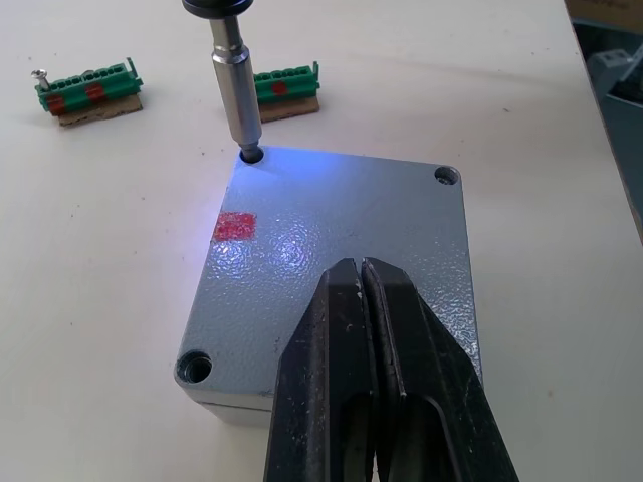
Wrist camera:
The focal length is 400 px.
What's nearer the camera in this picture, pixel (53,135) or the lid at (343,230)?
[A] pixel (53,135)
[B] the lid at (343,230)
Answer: B
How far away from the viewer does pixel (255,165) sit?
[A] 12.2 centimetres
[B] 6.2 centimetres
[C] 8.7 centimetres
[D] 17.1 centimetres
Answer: A
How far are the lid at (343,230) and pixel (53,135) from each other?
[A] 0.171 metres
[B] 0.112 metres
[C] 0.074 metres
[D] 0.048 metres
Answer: A
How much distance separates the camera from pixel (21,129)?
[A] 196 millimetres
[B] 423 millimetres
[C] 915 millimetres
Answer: A
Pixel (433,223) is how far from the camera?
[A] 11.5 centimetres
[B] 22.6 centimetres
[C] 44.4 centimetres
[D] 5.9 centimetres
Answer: A
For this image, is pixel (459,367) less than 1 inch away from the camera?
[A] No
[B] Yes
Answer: A
